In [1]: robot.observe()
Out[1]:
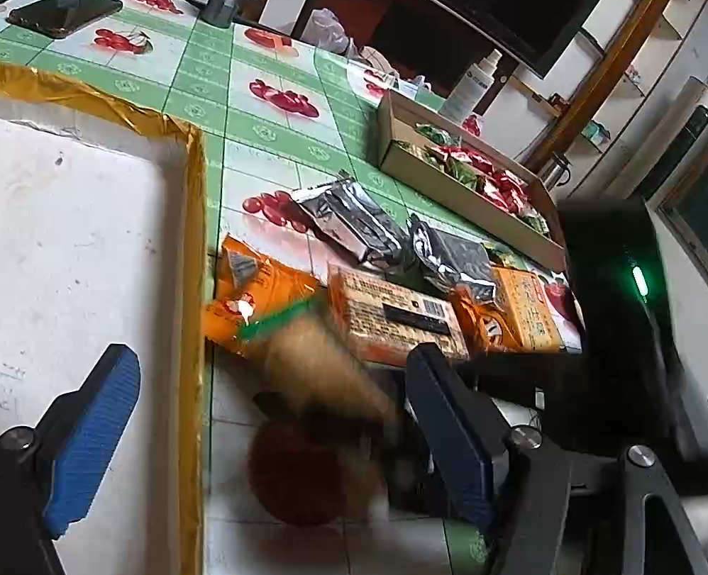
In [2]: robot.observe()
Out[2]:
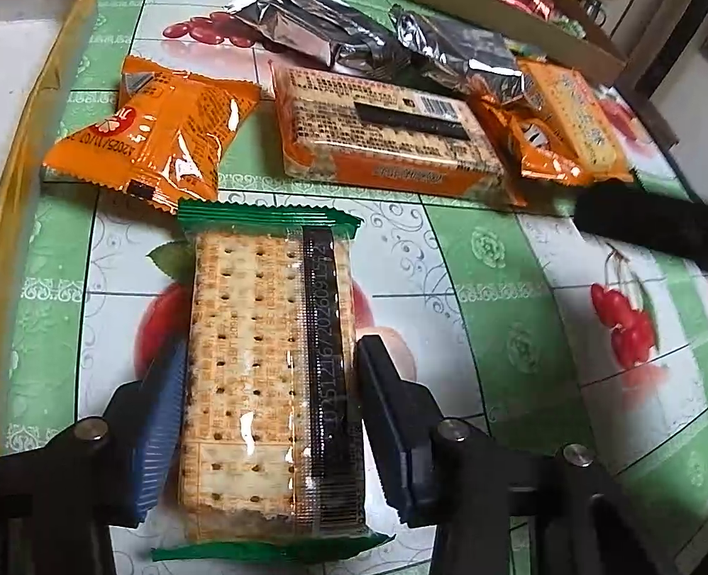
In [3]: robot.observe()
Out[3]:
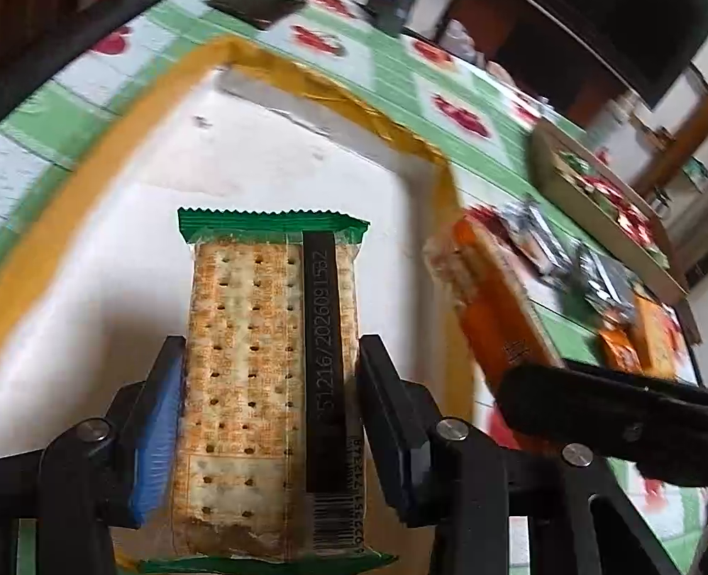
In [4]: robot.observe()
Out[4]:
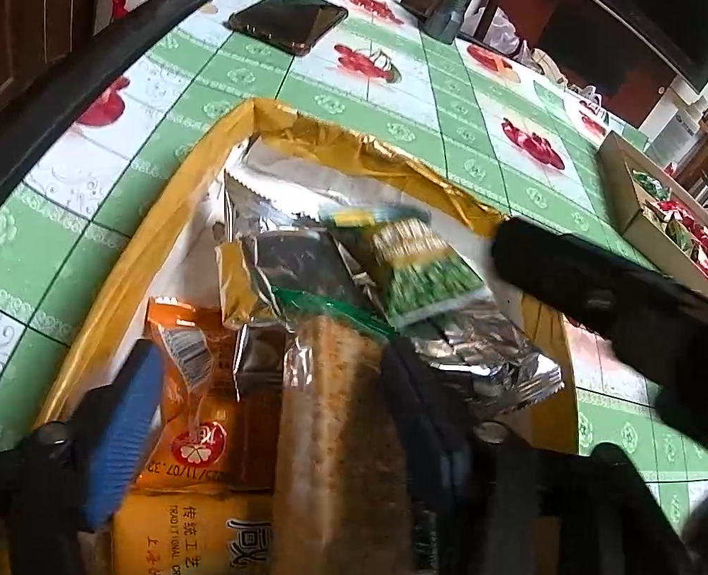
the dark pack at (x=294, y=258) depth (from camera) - 0.16 metres
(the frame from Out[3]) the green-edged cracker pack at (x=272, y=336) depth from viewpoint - 0.11 metres
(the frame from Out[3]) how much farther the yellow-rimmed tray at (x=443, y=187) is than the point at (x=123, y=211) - 0.11 metres
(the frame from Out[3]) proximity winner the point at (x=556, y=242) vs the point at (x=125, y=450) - the point at (x=125, y=450)
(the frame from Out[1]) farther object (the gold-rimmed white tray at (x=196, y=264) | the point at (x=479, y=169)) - the point at (x=479, y=169)
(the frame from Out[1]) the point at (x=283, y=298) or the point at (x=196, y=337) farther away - the point at (x=283, y=298)
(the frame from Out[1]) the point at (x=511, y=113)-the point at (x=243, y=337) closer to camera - the point at (x=243, y=337)
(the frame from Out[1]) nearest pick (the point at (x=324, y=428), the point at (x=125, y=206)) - the point at (x=324, y=428)
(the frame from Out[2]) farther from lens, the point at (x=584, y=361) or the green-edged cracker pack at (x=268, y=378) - the point at (x=584, y=361)
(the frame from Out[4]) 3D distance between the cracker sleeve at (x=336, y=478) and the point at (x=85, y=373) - 0.07 metres
